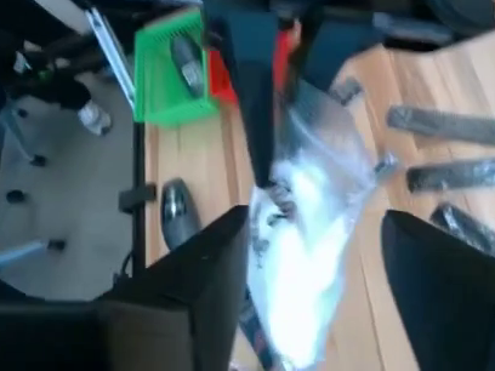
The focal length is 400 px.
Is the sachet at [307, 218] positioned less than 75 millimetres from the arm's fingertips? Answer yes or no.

yes

